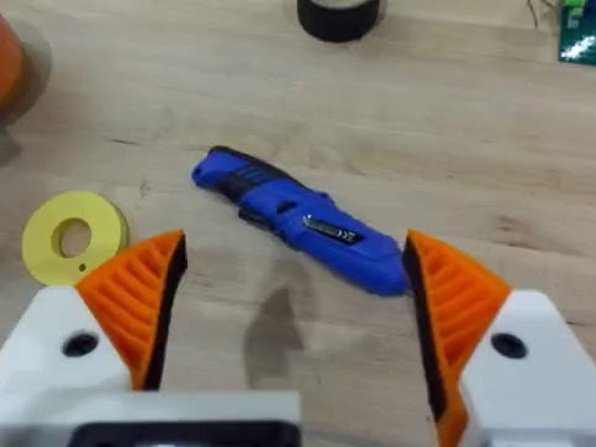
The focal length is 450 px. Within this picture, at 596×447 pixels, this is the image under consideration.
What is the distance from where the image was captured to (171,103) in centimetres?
44.8

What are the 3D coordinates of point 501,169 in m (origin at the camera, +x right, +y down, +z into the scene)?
(0.184, -0.049, 0.419)

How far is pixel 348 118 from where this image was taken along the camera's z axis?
1.437 feet

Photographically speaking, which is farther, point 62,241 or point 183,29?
point 183,29

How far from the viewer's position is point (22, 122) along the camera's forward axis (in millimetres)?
446

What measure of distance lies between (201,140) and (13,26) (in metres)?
0.261

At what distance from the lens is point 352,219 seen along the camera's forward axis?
1.229 ft

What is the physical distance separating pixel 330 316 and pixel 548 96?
295 millimetres

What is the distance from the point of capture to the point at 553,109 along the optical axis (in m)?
0.435

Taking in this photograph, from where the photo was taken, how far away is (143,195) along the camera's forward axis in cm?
42.0

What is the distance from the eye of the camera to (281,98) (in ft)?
1.464

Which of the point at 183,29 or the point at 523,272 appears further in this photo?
the point at 183,29

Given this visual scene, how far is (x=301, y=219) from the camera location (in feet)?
1.206

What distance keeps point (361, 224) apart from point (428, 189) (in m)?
0.085

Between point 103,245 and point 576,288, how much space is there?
1.321 feet

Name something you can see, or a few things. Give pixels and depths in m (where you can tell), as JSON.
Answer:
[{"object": "utility knife", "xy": [296, 221], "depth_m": 0.368}, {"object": "tape roll", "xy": [339, 19]}, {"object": "ring", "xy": [73, 236]}]

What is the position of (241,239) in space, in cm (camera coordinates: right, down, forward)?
(-5.1, 1.4, 40.6)

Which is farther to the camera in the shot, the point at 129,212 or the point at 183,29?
the point at 183,29
